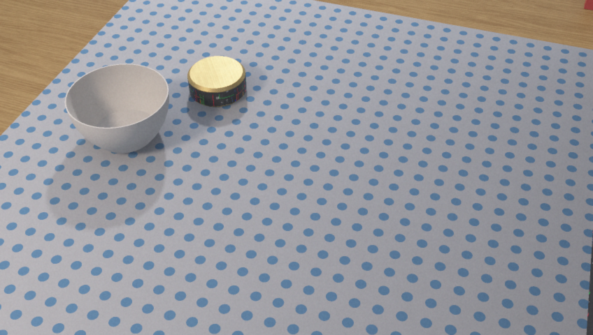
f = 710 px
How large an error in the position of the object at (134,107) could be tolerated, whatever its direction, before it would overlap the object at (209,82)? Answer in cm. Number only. 4.9
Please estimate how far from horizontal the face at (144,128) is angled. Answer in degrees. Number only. 81
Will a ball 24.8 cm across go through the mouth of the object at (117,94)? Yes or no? no
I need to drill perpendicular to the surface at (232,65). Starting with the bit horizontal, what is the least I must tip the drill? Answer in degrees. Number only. 90
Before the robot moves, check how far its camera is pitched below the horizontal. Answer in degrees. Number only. 45
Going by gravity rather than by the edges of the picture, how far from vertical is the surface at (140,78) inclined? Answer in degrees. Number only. 12
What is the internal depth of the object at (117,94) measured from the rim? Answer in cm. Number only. 6.3
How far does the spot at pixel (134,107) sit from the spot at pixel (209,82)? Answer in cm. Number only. 11.3
